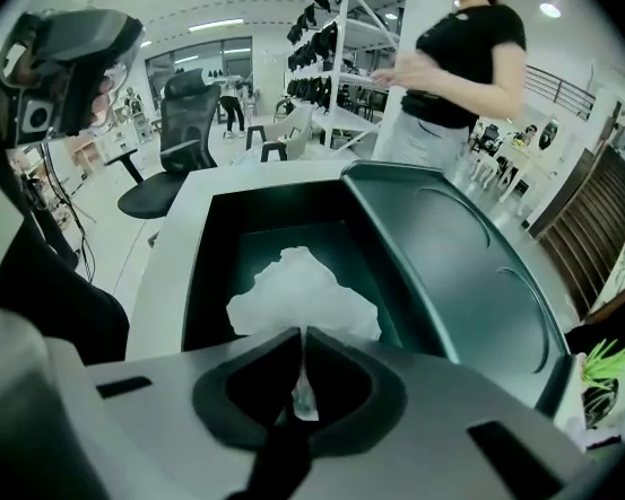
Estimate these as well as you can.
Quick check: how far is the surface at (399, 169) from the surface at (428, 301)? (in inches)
5in
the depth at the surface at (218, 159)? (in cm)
207cm
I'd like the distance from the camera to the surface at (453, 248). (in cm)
10cm
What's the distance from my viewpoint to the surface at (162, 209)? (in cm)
62cm
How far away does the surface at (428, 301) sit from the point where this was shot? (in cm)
8cm
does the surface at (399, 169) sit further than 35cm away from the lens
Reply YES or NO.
NO
